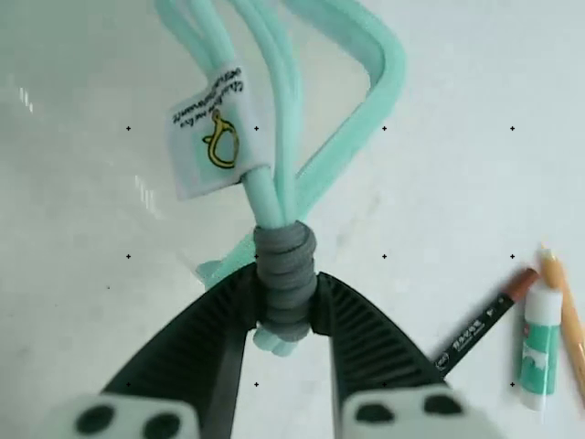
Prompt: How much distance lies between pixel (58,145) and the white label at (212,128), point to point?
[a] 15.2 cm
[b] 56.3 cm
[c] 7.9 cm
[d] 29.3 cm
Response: [a] 15.2 cm

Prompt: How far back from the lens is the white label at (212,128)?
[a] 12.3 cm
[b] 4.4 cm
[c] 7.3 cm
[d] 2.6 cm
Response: [a] 12.3 cm

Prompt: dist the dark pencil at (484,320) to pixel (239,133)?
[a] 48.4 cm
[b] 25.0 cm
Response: [b] 25.0 cm

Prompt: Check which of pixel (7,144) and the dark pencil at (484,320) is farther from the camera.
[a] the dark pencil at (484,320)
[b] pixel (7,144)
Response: [a] the dark pencil at (484,320)

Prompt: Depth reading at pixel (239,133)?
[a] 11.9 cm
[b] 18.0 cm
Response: [a] 11.9 cm

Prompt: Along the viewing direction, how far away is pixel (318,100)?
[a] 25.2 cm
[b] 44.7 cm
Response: [a] 25.2 cm

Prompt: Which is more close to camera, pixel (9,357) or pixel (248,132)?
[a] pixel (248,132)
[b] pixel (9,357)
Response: [a] pixel (248,132)

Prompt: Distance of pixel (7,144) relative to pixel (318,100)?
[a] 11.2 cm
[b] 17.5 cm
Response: [b] 17.5 cm

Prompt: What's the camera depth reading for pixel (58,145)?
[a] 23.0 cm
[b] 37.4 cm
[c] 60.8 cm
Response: [a] 23.0 cm

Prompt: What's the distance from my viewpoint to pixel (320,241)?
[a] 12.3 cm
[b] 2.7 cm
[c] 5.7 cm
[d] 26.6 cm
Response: [d] 26.6 cm

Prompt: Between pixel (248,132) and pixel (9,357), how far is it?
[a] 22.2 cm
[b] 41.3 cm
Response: [a] 22.2 cm

